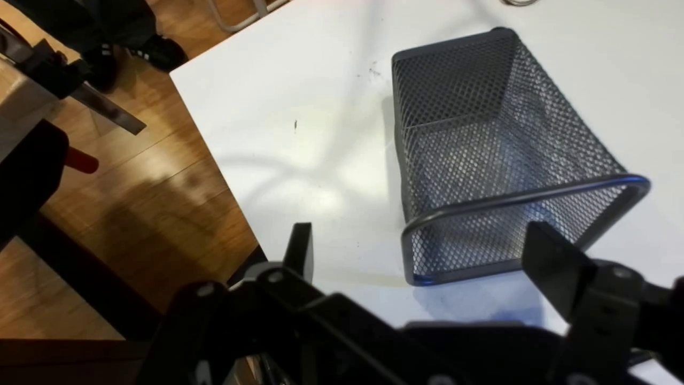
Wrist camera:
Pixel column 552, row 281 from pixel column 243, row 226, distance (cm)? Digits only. 100.7
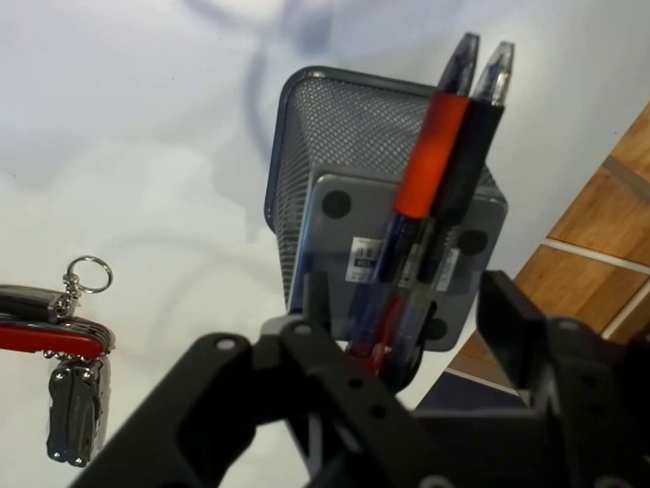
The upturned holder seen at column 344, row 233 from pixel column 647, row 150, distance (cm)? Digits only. 113.9
